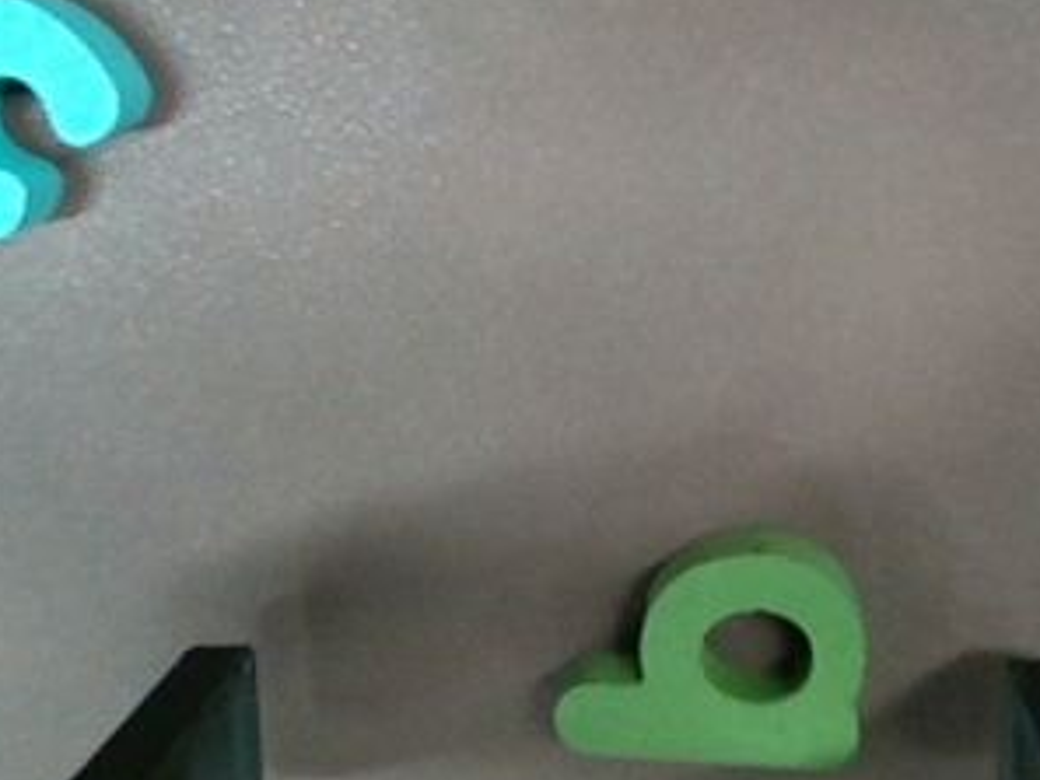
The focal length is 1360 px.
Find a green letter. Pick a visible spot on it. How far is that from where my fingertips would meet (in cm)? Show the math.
Where the fingertips would meet: at (629, 731), depth ≈ 16.4 cm
Green letter: at (723, 662), depth ≈ 14.9 cm
Ahead = object depth - fingertip depth = 14.9 - 16.4 = -1.5 cm
Right of the fingertips ≈ 1.1 cm
Down from the fingertips ≈ -1.3 cm
Total distance = √(ahead² + right² + down²) = √((-1.5)² + 1.1² + (-1.3)²) = 2.3 cm
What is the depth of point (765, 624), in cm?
14.9
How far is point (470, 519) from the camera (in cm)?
15.0
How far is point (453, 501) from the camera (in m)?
0.149
